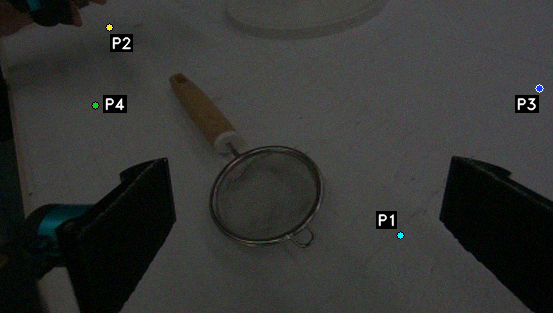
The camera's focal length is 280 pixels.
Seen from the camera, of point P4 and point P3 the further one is point P4.
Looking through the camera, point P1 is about 15.3 cm away.
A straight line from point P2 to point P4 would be 20.0 cm long.
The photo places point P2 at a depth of 41.2 cm.
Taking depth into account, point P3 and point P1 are 16.7 cm apart.
